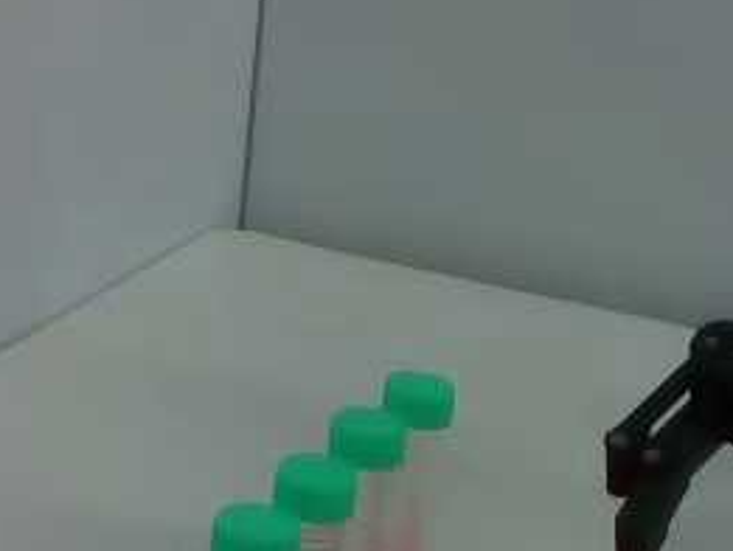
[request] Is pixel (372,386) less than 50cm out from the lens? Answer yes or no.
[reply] no
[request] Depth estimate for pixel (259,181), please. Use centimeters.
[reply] 100.6cm
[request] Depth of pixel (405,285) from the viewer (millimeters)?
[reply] 946mm
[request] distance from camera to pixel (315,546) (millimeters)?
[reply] 422mm
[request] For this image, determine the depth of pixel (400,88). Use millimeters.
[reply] 966mm
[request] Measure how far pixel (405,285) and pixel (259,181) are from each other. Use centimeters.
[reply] 11.9cm
